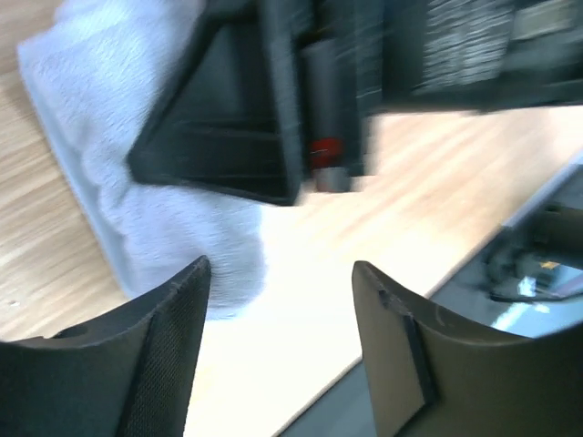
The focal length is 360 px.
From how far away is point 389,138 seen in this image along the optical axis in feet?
0.88

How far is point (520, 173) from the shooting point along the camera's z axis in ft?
1.21

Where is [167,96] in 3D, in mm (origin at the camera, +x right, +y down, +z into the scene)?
(-45, -45, 129)

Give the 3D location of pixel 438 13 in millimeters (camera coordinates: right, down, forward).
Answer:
(37, -52, 89)

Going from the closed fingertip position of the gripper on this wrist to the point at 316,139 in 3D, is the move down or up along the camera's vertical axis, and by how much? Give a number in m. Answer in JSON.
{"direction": "up", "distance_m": 0.043}

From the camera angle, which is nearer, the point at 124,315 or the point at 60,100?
the point at 124,315

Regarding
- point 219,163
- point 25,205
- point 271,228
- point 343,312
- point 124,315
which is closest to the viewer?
point 124,315

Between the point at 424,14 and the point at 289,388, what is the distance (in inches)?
10.22

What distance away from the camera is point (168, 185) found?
149 millimetres

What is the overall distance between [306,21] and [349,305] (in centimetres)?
22.9

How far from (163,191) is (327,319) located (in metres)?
0.17

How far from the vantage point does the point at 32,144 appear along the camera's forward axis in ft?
0.52

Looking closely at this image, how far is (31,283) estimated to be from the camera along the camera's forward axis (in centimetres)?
17.1

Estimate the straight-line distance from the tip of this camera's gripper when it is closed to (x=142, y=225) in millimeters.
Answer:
68

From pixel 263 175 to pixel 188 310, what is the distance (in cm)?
5.2

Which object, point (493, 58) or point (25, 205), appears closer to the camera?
point (493, 58)

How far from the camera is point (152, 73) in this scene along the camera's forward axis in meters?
0.13

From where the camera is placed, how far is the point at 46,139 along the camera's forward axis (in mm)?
162

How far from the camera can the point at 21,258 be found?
167 mm

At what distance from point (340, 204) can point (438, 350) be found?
0.639 feet

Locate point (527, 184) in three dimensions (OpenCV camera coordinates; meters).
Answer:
(0.254, -0.039, 0.382)

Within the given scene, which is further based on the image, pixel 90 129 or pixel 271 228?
pixel 271 228

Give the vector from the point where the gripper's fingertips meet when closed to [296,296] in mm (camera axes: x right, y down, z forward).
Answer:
(6, 36, 107)

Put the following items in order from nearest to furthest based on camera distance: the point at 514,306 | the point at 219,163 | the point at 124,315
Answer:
the point at 124,315 < the point at 219,163 < the point at 514,306

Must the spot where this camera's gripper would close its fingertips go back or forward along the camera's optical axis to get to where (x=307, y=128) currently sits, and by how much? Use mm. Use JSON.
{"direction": "back", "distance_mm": 38}

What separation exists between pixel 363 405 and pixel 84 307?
24.7 cm

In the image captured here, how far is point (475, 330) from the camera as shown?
0.232ft
